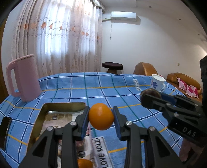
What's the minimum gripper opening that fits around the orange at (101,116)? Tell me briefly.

For the orange at (101,116), the width is 3.3 cm.

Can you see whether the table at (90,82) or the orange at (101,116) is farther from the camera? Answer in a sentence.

Between the orange at (101,116) and the table at (90,82), the one that lies farther from the camera is the table.

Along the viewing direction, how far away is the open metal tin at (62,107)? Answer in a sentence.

The z-distance from the camera to the open metal tin at (62,107) is 23.5 cm.

